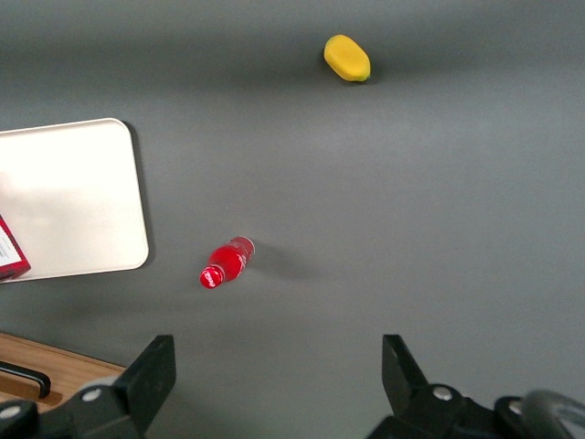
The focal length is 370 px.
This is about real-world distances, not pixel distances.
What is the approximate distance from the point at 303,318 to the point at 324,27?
48.0 cm

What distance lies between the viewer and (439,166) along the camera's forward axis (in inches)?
23.19

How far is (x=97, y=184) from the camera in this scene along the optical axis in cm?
62.3

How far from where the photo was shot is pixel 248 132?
0.599m

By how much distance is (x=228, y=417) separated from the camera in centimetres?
66.9

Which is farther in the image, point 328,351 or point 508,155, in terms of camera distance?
point 328,351

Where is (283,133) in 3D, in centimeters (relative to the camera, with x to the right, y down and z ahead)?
(-2.4, -13.6, 59.6)

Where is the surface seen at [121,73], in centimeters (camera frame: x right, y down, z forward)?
(-29.0, -23.5, 59.9)

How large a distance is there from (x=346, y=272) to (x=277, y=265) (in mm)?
119

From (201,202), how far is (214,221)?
3.9cm

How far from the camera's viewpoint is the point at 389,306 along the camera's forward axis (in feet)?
2.051

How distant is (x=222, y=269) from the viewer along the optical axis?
46.8 centimetres

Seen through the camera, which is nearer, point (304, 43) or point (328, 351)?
point (304, 43)

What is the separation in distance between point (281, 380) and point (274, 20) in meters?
0.609

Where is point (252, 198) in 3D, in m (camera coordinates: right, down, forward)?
(-0.076, -0.030, 0.612)

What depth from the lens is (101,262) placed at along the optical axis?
2.088 ft

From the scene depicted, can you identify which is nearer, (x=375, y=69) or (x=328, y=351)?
(x=375, y=69)

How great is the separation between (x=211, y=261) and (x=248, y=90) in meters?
0.287

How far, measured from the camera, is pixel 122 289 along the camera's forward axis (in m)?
0.645

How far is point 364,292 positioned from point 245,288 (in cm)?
20.6

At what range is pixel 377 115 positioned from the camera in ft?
1.917
